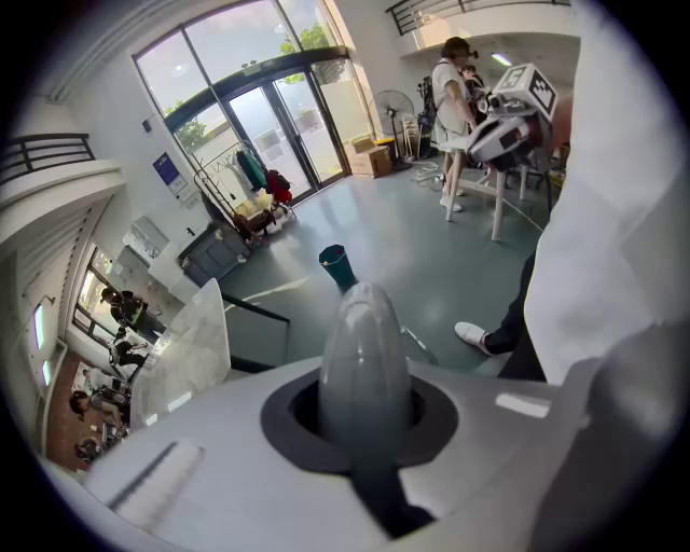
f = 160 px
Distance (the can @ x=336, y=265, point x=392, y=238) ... 67.9 centimetres
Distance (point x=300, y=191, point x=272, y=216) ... 87.2 centimetres
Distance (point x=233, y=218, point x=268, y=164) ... 116.5 centimetres
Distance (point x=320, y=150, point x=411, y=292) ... 318.3 centimetres
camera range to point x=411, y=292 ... 110.8 centimetres
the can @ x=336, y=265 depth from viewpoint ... 118.6 centimetres
